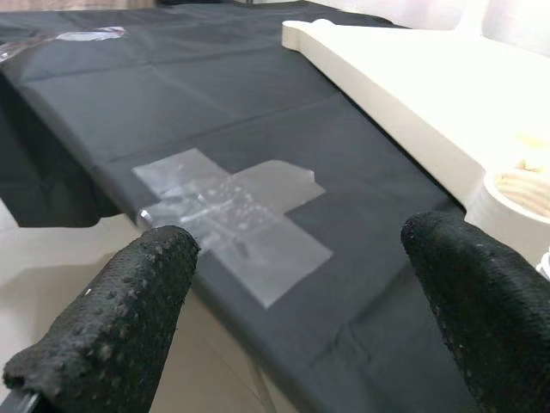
nearer item, the point at (206, 141) vs the socket at (525, 185) ... the socket at (525, 185)
point-to-point distance the socket at (525, 185)–the point at (208, 40) ... 20.4 inches
Euclidean distance the point at (264, 224) to the point at (206, 141) ... 4.8 inches
the point at (362, 141) z-depth ... 13.1 inches
the point at (208, 40) to the point at (264, 224) depth separation ... 13.6 inches
nearer item, the point at (517, 170) vs the point at (167, 65) ... the point at (517, 170)
the point at (329, 368) z-depth ... 5.8 inches
distance from the point at (329, 368) to the point at (167, 65) ... 17.0 inches
